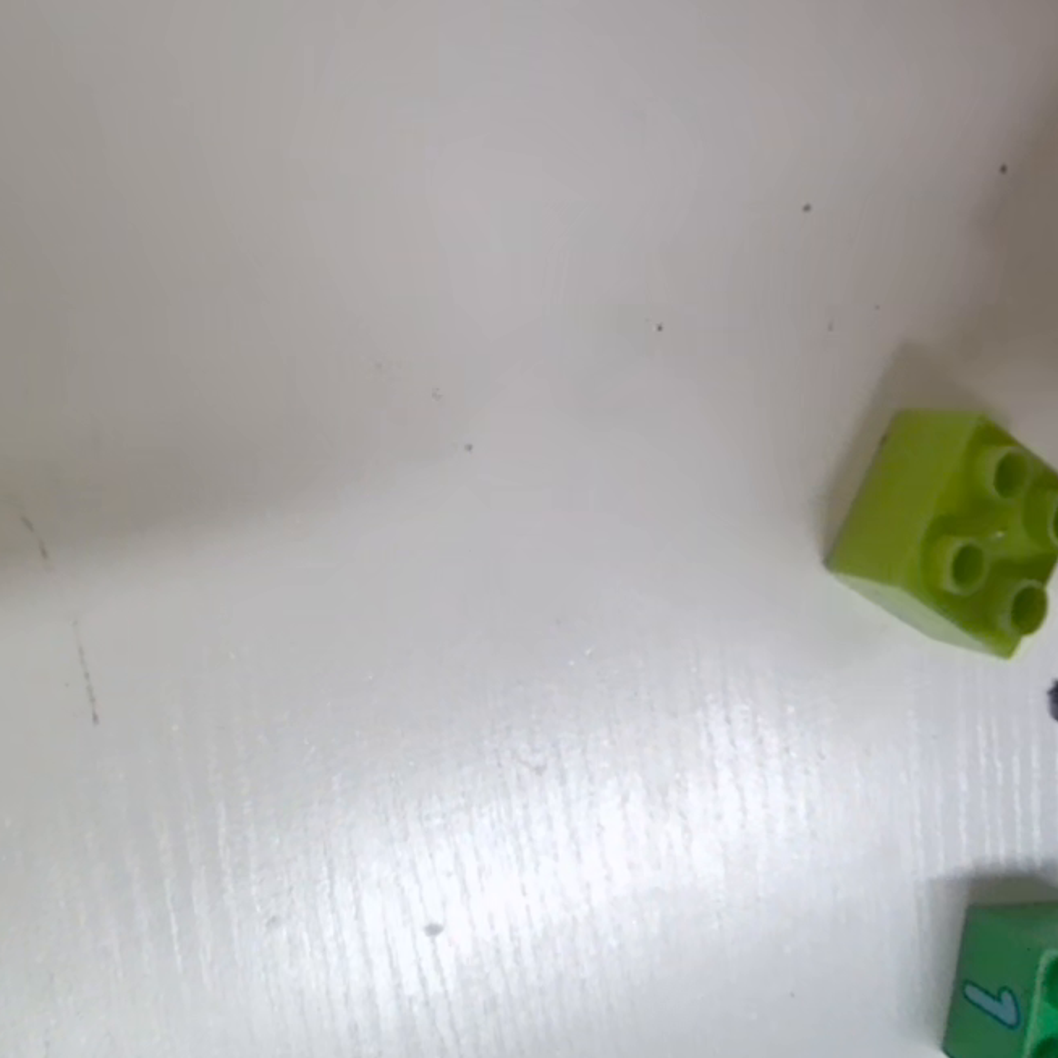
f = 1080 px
Would moving the lime-on-green brick seen at (961, 524) left or right bring it to the horizontal centre of the image? Answer in JSON.
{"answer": "left"}
Is the lime-on-green brick seen at (961, 524) less than 2 centimeters wide from edge to edge? Answer in JSON.
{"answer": false}
